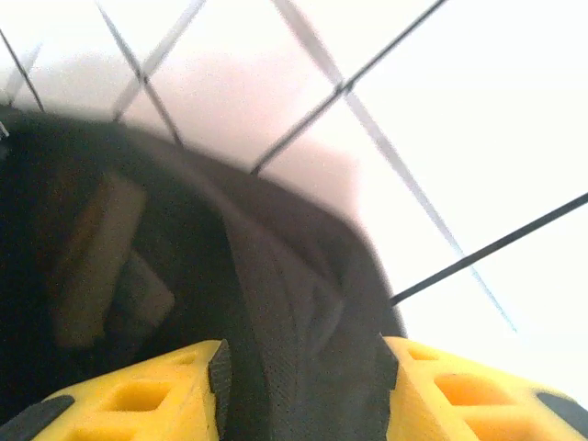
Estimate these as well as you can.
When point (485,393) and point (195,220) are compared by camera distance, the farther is point (195,220).
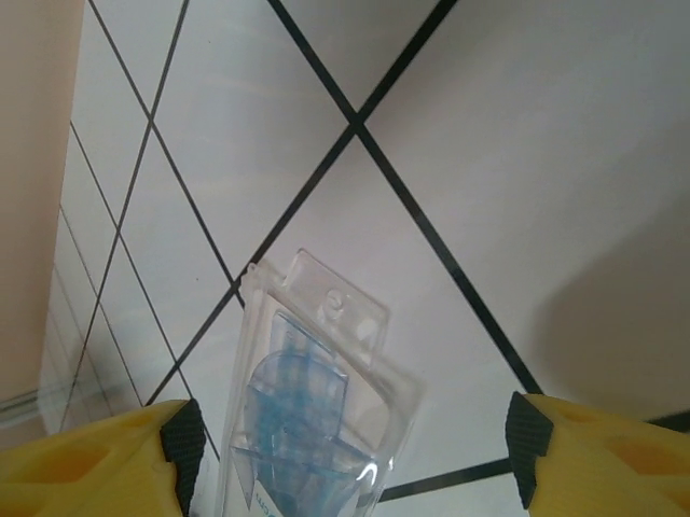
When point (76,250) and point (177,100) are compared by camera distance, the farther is point (76,250).
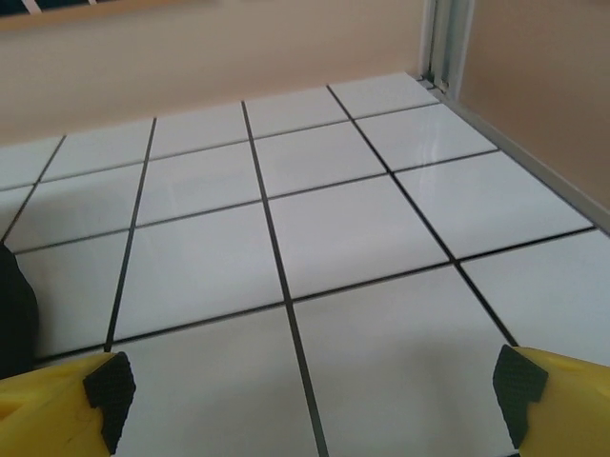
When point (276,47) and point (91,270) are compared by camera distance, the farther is point (276,47).
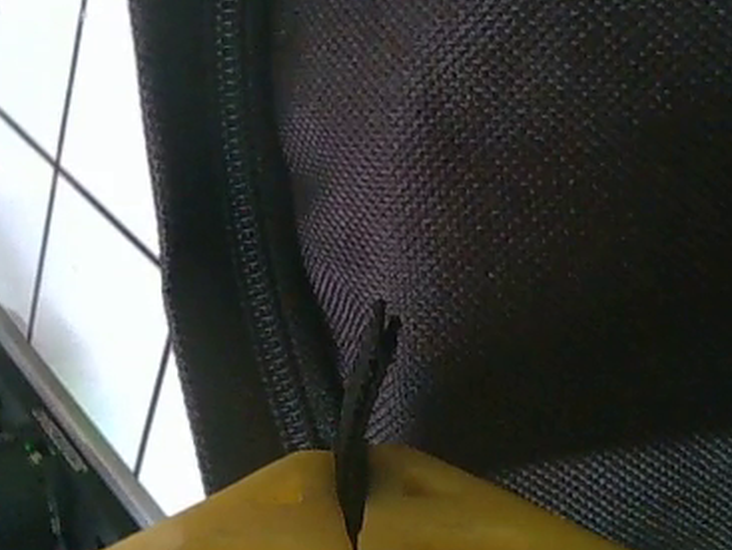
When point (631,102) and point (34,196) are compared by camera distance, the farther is point (34,196).
